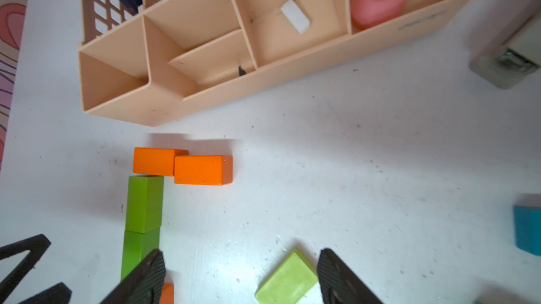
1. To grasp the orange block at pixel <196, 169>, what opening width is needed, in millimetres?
The real width of the orange block at pixel <196, 169> is roughly 28 millimetres.
